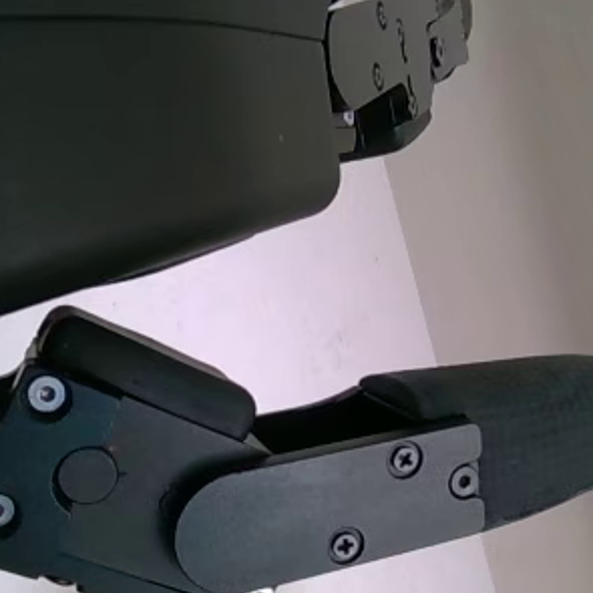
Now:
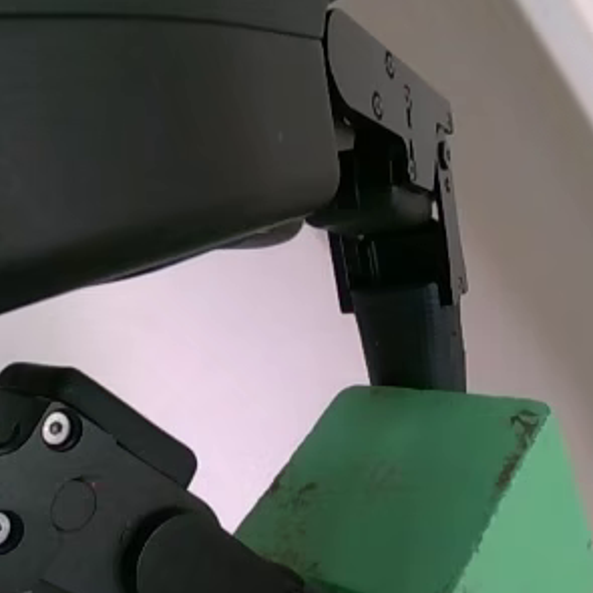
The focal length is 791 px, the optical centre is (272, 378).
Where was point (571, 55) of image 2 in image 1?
out of view
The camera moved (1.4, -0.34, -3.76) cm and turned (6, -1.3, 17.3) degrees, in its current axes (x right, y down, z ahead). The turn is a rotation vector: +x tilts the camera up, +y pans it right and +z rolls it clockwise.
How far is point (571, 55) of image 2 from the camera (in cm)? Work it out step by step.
In image 1: out of view, so can't triangulate
Depth by eye ≈ 57.8 cm
